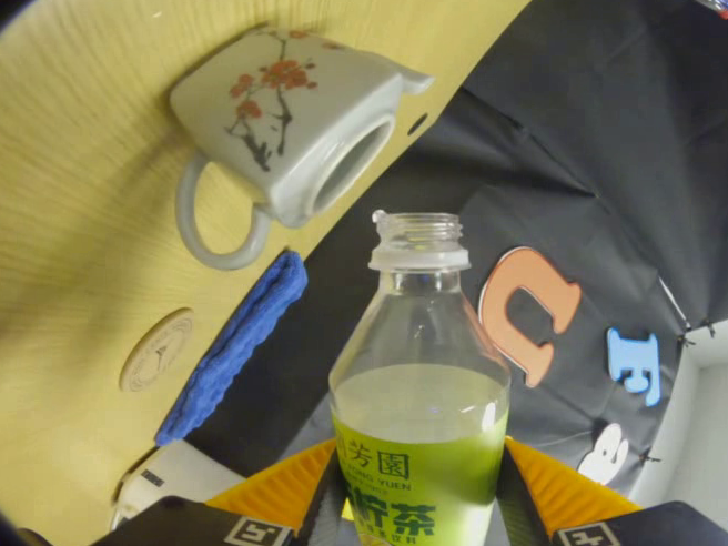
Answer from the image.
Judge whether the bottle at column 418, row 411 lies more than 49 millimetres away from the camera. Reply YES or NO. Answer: YES
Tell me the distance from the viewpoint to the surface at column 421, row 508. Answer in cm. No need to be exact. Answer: About 9 centimetres
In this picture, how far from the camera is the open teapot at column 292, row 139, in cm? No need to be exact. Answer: About 10 centimetres
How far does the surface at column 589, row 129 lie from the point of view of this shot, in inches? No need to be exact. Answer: About 26 inches
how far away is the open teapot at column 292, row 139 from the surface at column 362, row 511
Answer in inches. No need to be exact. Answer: About 6 inches
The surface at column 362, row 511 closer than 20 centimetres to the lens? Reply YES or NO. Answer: YES
